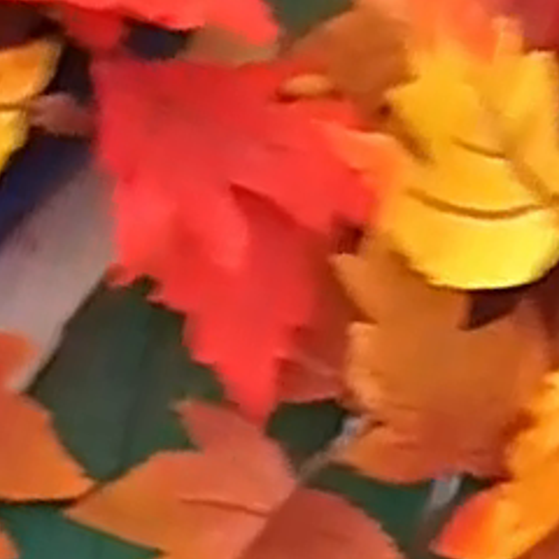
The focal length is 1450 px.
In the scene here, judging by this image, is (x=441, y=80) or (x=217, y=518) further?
(x=441, y=80)

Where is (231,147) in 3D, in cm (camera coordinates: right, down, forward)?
(-1.3, -3.6, 40.3)

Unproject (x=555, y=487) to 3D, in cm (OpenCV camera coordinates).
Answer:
(7.2, 5.4, 38.0)

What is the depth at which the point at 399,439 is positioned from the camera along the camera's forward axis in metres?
0.371

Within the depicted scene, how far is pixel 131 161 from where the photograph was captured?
38.9 cm

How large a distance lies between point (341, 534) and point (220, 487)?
1.34 inches

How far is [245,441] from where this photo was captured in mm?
377

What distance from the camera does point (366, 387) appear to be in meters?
0.378

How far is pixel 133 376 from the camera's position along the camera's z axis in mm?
411

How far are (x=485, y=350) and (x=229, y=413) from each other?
0.076m

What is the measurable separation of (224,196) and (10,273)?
0.268 feet

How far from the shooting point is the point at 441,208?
0.406 m

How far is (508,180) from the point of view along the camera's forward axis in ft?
1.384

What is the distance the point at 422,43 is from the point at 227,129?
0.222 ft

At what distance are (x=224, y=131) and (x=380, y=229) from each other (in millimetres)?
52

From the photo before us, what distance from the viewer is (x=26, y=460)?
390 millimetres

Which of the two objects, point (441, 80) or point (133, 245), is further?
point (441, 80)

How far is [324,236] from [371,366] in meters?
0.042

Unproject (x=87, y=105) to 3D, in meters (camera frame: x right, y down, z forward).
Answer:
(-0.053, -0.048, 0.399)

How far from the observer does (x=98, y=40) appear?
411 millimetres
